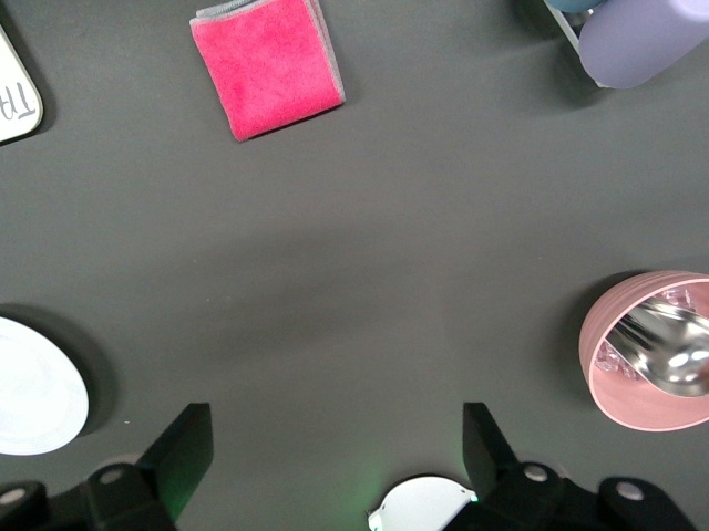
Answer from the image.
(1) Estimate the distance from the camera to point <373, 160>.
Solution: 46.5 cm.
(2) Estimate the distance from the camera to point <324, 48>.
Solution: 41.1 cm.
(3) Estimate the distance from the camera to point <613, 154>.
Solution: 46.1 cm.
(4) Estimate the distance from the camera to point <131, 447>.
Solution: 62.3 cm.
(5) Estimate the distance from the camera to point <143, 316>.
Solution: 54.0 cm.
(6) Estimate the distance from the camera to point <606, 457>.
Solution: 61.5 cm.
(7) What is the depth value of point <153, 204>?
Solution: 48.4 cm.
(8) Point <131, 447> to point <373, 160>, how far?
Solution: 54.0 cm.
